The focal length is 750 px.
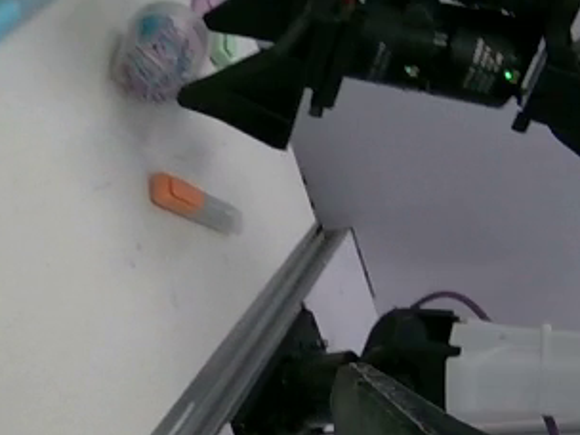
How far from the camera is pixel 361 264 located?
0.928 m

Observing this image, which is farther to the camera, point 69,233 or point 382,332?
point 382,332

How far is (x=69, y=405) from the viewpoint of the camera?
40.4cm

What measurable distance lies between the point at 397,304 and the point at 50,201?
22.68 inches

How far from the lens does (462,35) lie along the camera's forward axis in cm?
48.3

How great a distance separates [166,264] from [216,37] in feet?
0.766

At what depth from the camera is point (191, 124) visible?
2.012 ft

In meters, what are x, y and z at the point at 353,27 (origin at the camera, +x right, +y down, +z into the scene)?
(0.035, -0.110, 0.464)

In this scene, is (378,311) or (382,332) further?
(378,311)

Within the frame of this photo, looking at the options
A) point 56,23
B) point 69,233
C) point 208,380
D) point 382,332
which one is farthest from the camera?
point 382,332

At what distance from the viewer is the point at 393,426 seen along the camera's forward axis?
114 millimetres

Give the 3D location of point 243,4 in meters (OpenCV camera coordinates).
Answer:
(-0.035, -0.149, 0.546)

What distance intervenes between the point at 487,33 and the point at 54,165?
0.270 meters

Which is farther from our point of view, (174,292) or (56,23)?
(174,292)

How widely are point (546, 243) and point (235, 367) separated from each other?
0.416 metres

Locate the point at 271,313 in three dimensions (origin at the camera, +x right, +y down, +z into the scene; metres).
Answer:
(-0.017, 0.087, 0.677)

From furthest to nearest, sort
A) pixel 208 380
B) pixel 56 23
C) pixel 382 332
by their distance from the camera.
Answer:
pixel 382 332, pixel 208 380, pixel 56 23

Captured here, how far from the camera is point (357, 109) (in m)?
0.854

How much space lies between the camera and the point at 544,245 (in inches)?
33.80

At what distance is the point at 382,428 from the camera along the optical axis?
0.390 feet

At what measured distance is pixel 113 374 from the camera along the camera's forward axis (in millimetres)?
449

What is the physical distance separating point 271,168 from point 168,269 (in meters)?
0.243

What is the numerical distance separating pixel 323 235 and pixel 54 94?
485mm
